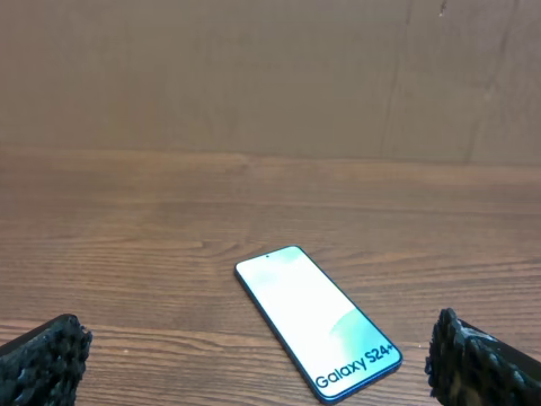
* **jaw tip to the phone @ (316,321) distance (m):** 0.223
